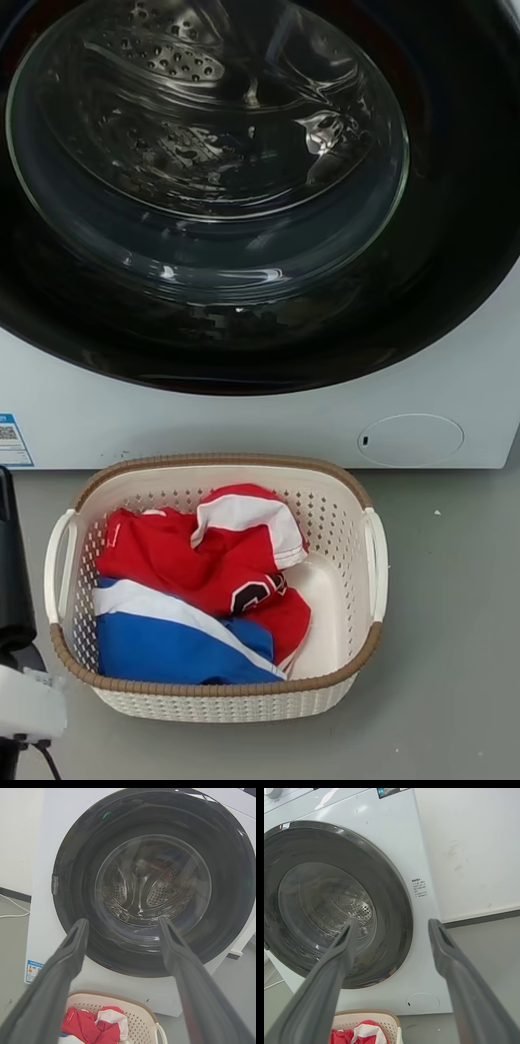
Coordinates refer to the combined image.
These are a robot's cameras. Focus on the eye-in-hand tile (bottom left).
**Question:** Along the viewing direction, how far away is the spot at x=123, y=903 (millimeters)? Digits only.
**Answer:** 517

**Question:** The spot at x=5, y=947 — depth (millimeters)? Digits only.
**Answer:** 765

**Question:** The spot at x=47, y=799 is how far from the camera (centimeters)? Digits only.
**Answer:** 35.4

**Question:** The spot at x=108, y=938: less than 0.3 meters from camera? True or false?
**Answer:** False

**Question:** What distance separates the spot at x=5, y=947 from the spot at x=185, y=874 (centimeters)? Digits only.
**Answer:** 79.7

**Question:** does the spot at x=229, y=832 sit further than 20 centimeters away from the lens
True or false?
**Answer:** True

